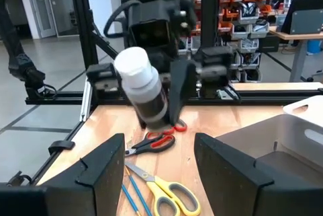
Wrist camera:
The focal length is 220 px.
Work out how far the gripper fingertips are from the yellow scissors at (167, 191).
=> 11.6 in.
